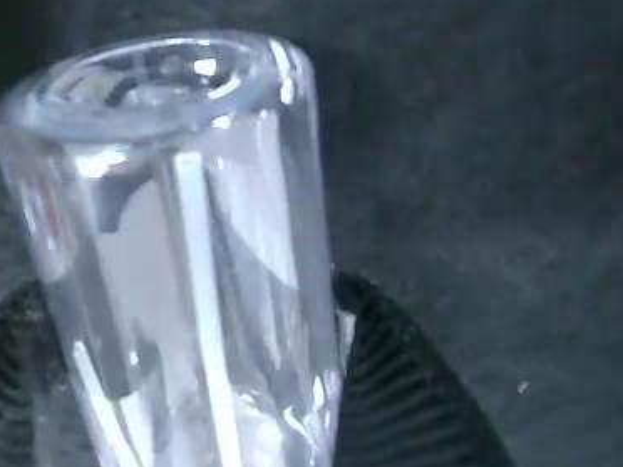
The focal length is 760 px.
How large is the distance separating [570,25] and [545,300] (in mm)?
52

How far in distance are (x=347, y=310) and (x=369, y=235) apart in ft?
0.052

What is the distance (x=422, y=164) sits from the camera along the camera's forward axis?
0.123 metres

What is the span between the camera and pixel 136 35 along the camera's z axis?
0.352 feet

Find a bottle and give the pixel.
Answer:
[178, 278]

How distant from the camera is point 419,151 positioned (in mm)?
121

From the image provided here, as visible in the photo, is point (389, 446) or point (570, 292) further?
point (570, 292)

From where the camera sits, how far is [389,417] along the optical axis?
100 mm

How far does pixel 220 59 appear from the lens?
0.105m

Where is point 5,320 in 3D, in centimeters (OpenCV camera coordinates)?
(-4.7, 1.4, 11.4)

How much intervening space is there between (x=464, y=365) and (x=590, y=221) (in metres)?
0.038

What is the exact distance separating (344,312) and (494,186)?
0.104 ft

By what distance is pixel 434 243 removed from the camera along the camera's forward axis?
133 mm

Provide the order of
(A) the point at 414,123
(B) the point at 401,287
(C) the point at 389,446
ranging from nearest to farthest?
(C) the point at 389,446
(A) the point at 414,123
(B) the point at 401,287

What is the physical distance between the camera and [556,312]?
14.3 centimetres

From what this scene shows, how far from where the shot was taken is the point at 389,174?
0.124m

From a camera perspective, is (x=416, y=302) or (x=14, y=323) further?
(x=416, y=302)

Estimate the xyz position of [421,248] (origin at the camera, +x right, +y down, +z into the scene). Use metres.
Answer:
(0.019, 0.003, 0.133)
